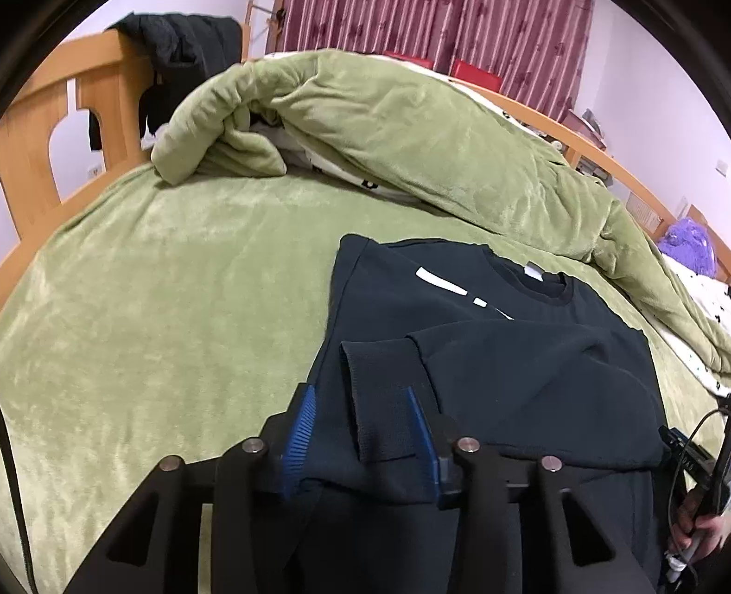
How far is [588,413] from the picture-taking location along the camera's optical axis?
0.207 m

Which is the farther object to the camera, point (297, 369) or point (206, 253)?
point (206, 253)

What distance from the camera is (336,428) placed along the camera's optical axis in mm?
167

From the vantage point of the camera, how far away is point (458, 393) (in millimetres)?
197

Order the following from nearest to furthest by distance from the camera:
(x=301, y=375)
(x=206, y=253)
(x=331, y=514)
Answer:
(x=331, y=514), (x=301, y=375), (x=206, y=253)

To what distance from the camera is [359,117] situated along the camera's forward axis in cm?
39.4

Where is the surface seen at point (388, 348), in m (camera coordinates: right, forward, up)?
(0.018, 0.214, -0.039)

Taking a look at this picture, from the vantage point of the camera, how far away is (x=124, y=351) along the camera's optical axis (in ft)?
0.616

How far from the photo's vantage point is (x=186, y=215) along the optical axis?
351mm

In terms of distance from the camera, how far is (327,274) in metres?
0.299

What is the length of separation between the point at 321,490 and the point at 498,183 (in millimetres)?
512

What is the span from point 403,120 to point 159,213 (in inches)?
16.62

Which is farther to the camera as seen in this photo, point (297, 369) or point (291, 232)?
point (291, 232)

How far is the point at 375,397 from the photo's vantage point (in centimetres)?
18.4

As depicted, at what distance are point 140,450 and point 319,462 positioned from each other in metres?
0.137

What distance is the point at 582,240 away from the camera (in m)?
0.435

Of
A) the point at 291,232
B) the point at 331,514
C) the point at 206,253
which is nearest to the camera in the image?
the point at 331,514

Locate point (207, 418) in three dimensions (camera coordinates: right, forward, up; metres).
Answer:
(-0.114, 0.169, -0.085)

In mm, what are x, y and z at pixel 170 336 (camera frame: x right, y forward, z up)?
(-174, 210, -32)

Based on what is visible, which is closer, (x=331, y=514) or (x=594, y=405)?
(x=331, y=514)

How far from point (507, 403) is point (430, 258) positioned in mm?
194

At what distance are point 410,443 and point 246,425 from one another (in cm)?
11.3
